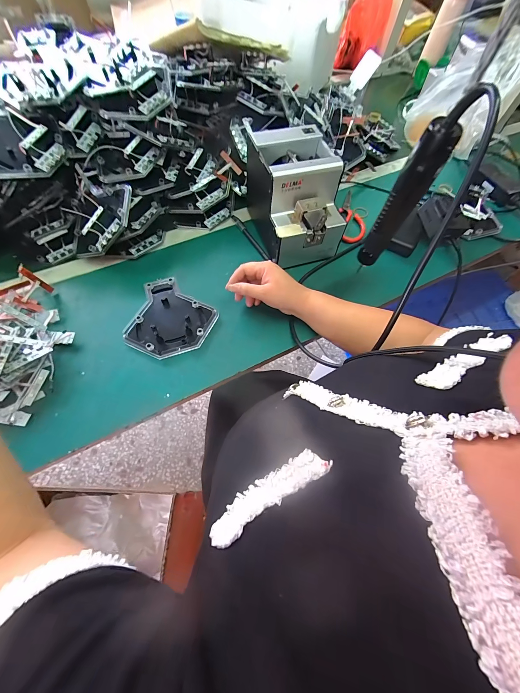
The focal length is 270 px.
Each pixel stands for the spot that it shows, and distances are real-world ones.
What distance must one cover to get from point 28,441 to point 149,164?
499mm

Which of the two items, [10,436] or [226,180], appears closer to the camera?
[10,436]

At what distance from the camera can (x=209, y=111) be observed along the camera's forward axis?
561 mm

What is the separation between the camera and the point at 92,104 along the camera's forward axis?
1.634 feet

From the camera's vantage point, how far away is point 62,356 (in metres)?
0.42

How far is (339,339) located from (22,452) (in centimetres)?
47.4

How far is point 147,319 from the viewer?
45.8 cm

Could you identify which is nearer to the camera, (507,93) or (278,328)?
(278,328)

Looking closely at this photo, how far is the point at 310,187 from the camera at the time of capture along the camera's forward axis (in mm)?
463

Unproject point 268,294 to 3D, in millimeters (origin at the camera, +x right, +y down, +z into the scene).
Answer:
(14, -81, 427)

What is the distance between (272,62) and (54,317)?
0.69 metres

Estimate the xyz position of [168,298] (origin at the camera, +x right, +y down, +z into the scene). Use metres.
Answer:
(-0.159, -0.083, 0.475)

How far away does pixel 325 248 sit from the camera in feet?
1.69

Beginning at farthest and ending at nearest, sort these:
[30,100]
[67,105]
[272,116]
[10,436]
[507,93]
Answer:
[507,93] > [272,116] > [67,105] > [30,100] > [10,436]

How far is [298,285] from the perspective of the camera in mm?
437

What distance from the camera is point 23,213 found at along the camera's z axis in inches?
18.93

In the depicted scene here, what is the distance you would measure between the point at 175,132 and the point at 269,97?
0.22 metres

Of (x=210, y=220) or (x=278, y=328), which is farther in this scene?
(x=210, y=220)

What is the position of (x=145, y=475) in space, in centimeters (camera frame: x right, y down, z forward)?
(-43.1, 49.1, 100.3)

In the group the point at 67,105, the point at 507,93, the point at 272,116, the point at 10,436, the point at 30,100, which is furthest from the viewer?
the point at 507,93

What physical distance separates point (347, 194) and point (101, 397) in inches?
26.45

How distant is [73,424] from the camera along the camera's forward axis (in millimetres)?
383

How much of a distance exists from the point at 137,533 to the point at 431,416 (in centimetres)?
76.3
